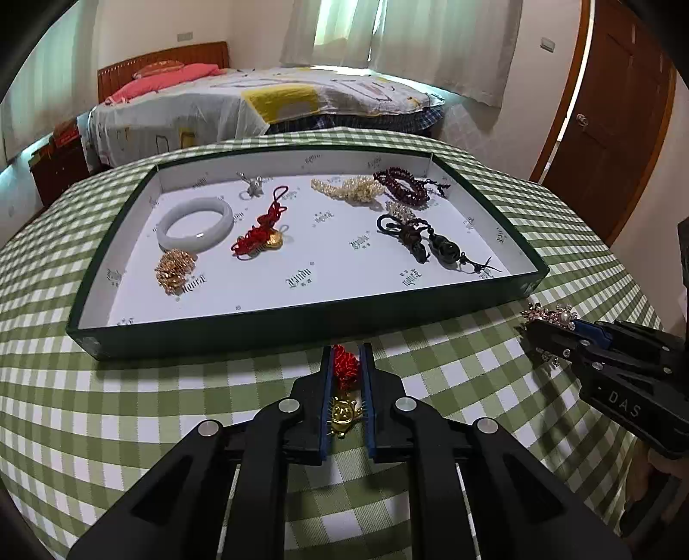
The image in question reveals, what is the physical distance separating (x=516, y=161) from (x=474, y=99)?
0.482 metres

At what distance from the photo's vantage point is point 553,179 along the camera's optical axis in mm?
1213

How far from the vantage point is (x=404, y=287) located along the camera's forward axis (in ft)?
0.587

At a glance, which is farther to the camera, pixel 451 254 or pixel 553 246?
pixel 553 246

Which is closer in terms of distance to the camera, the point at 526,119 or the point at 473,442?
the point at 473,442

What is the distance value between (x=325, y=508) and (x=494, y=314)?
0.554ft

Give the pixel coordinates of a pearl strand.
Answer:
(346, 189)

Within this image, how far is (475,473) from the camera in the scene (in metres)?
0.054

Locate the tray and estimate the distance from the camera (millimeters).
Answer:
[301,327], 126 millimeters

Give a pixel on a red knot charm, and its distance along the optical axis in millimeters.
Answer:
(346,366), 120 millimeters

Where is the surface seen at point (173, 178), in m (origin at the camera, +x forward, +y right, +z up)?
(0.224, -0.190, 0.119)

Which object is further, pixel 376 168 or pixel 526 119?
pixel 526 119

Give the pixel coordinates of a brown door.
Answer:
(611, 125)

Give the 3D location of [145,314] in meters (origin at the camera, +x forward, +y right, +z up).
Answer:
(0.133, -0.131, -0.017)

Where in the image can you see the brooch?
(549, 318)

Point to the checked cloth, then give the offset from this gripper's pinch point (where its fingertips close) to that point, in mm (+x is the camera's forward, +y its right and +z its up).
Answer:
(495, 387), offset (5, 90, -26)

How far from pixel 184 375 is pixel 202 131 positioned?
1.995ft

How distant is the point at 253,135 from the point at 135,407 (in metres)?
0.497

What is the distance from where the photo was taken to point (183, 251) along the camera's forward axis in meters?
0.165

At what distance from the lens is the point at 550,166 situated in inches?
46.29

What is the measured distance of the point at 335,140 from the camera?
426 millimetres

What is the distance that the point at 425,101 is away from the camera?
3.757ft

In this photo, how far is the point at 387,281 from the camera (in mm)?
181
